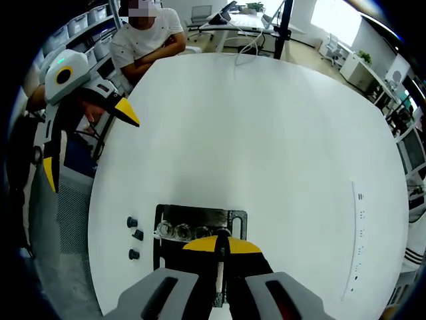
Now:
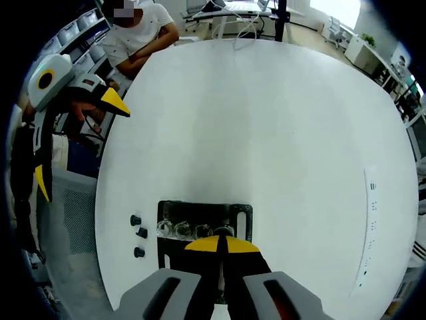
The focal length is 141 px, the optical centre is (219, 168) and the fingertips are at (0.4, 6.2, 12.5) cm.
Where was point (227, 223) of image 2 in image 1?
[225, 226]
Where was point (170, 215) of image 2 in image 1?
[170, 217]
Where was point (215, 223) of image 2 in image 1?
[212, 227]
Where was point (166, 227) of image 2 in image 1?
[166, 228]
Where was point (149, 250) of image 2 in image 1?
[144, 252]
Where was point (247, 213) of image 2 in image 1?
[242, 219]
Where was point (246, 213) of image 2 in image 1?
[241, 219]
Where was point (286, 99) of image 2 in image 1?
[280, 115]
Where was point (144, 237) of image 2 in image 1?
[140, 239]
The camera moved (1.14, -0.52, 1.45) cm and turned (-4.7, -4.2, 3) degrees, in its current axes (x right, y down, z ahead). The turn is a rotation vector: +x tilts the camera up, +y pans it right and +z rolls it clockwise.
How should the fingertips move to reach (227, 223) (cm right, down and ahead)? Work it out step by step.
In image 1: (225, 226)
Lens distortion: too large to triangulate
Estimated depth ≈ 13.7 cm
Right of the camera ≈ 0.8 cm
Down from the camera ≈ 5.6 cm
Offset = (right, down, depth) - fingertips = (0.8, 5.6, 13.7) - (0.4, 6.2, 12.5) = (0.4, -0.6, 1.2) cm
Is that point where the fingertips would close? maybe
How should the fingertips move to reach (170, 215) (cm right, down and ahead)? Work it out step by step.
In image 1: (170, 217)
Lens distortion: small
With the camera's turn undone = (170, 217) rotated by (4.7, 4.2, -3) degrees = (185, 206)
Disparity in x = 185 - 170 = 15 px
Pixels from centre = 185 - 219 = -34 px
Depth = (focal length × move right - pixels from centre × move ahead) / disparity = (141 × 1.14 - (-34) × 1.45) / 15 = (160.74 - (-49.3)) / 15 = 210.04 / 15 = 14.0 cm
Right of the camera ≈ -5.3 cm
Down from the camera ≈ 5.0 cm
Offset = (right, down, depth) - fingertips = (-5.3, 5.0, 14.0) - (0.4, 6.2, 12.5) = (-5.7, -1.2, 1.5) cm
Is that point where the fingertips would close? no
